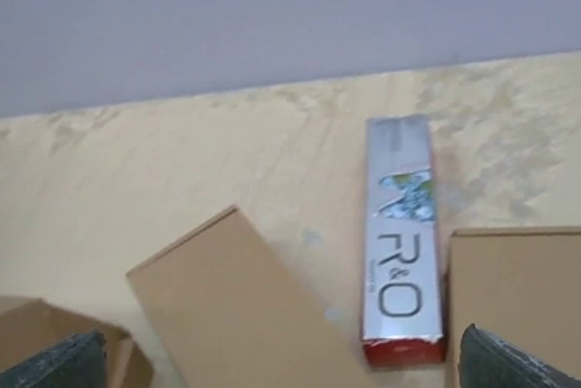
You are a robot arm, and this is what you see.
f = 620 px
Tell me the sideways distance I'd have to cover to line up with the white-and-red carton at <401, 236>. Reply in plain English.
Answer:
I'd say 7.7cm right.
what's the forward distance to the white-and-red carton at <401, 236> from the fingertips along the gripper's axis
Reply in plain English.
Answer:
It's 19.3cm.
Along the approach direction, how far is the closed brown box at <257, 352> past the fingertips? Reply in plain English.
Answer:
Looks like 11.4cm.
